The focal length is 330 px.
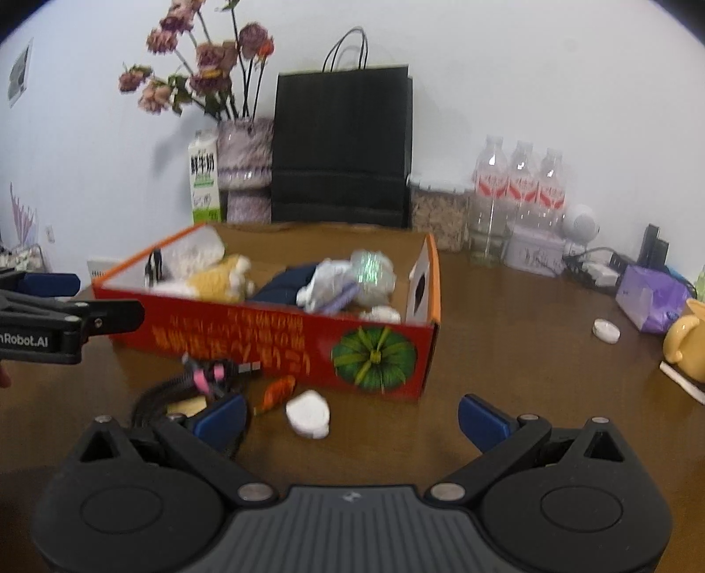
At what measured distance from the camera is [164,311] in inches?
9.63

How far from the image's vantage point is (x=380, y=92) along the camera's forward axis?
457mm

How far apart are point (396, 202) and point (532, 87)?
1.270ft

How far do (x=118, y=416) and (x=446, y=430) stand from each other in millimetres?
257

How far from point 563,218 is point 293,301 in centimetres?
55.3

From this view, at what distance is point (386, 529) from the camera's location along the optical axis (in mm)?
46

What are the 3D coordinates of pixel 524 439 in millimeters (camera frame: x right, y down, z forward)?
(45, 32, 74)

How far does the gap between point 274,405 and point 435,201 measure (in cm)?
44.5

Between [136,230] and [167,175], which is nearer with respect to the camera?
[167,175]

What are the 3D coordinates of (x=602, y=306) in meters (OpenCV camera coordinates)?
(0.391, -0.018, 0.405)

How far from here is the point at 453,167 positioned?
1.935ft

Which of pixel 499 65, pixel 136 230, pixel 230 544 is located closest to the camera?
pixel 230 544

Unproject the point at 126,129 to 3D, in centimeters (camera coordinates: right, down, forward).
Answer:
(-70.9, -58.8, 71.3)

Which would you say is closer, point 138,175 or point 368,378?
point 368,378

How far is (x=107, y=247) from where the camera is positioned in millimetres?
956

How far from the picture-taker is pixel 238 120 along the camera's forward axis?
0.524 m

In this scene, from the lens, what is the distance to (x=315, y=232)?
427 millimetres

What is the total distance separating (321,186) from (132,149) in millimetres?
704

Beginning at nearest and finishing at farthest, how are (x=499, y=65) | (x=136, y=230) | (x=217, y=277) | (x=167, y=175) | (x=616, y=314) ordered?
(x=217, y=277)
(x=616, y=314)
(x=499, y=65)
(x=167, y=175)
(x=136, y=230)

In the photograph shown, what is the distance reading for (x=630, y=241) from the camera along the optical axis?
1.729 feet

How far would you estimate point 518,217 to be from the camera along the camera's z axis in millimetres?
535

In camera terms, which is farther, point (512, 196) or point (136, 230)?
point (136, 230)

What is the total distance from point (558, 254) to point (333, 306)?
0.445 metres
